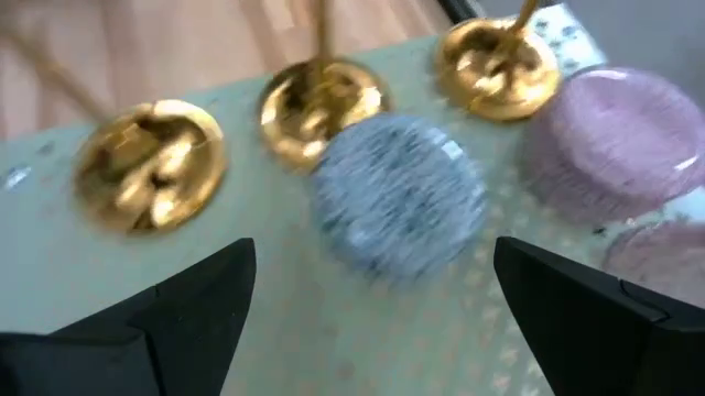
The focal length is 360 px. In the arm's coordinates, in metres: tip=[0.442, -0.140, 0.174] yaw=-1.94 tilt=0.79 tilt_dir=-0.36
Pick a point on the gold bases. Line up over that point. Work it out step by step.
Gold bases: at (154, 165)
Spot straight below the gripper: (384, 266)
Error right in the picture ≈ -0.098 m
Error up in the picture ≈ 0.050 m
Picture right, in the arm's axes = (cos(yaw), sin(yaw)) = (cos(-1.94), sin(-1.94)) = (-0.361, -0.933)
Picture up, in the arm's axes = (-sin(yaw), cos(yaw)) = (0.933, -0.361)
Move = error right · picture right + error up · picture up = -0.098 · (-0.361, -0.933) + 0.050 · (0.933, -0.361) = (0.082, 0.073) m
New position = tip + move = (0.442, -0.140) + (0.082, 0.073) = (0.524, -0.067) m
Length of the move = √(0.082² + 0.073²) = 0.110 m
Lined up before the move (within 0.02 m)? 0.110 ≥ 0.02, so no
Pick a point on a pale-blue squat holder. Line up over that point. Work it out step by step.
Pale-blue squat holder: at (398, 204)
Spot straight below the gripper: (384, 266)
Error right in the picture ≈ 0.005 m
Error up in the picture ≈ 0.020 m
Picture right, in the arm's axes = (cos(yaw), sin(yaw)) = (cos(-1.94), sin(-1.94)) = (-0.361, -0.933)
Picture up, in the arm's axes = (-sin(yaw), cos(yaw)) = (0.933, -0.361)
Move = error right · picture right + error up · picture up = 0.005 · (-0.361, -0.933) + 0.020 · (0.933, -0.361) = (0.017, -0.012) m
New position = tip + move = (0.442, -0.140) + (0.017, -0.012) = (0.459, -0.152) m
Length of the move = √(0.017² + (-0.012)²) = 0.021 m
Lined up before the move (within 0.02 m)? 0.021 ≥ 0.02, so no
